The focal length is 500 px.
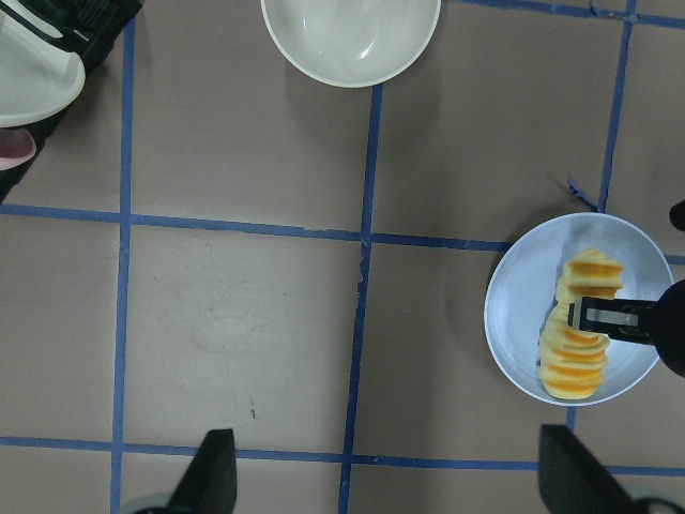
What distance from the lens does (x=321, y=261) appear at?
0.509 meters

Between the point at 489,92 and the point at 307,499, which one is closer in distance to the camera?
the point at 489,92

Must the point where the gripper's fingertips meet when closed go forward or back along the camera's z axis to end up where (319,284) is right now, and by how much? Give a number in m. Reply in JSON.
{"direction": "forward", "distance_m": 0.351}

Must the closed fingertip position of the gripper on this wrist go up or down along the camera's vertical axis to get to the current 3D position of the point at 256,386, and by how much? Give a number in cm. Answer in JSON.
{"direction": "down", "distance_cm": 7.6}

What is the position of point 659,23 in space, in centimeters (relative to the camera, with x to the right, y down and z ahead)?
(31.8, -23.9, 49.9)

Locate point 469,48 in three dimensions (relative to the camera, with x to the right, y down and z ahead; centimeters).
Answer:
(12.3, -20.8, 49.1)

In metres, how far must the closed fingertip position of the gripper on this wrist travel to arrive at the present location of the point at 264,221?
0.365

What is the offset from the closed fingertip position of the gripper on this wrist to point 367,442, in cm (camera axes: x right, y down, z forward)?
(1.2, 14.0, 37.5)

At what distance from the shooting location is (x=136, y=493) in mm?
527

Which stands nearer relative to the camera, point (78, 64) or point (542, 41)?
point (78, 64)

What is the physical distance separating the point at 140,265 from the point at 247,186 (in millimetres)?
133

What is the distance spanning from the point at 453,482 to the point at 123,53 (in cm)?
55.7

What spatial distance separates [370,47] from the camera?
47.3 centimetres

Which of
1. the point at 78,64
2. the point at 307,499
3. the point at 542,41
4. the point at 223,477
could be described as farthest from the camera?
the point at 307,499

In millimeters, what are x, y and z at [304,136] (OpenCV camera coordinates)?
(-40, -122, 492)

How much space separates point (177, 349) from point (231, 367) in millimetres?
59

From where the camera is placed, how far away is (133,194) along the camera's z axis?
1.607 ft

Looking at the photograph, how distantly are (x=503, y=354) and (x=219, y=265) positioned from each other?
0.306 meters

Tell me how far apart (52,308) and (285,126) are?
296mm

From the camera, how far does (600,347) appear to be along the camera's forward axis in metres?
0.490

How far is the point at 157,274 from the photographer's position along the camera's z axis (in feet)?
1.642

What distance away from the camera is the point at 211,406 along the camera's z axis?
52.0 centimetres

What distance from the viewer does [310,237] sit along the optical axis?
505 millimetres

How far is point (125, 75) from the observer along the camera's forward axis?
47.5 cm

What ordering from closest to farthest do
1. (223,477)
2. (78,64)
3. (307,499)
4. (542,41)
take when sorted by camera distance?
(223,477)
(78,64)
(542,41)
(307,499)

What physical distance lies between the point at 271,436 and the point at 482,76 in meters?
0.430
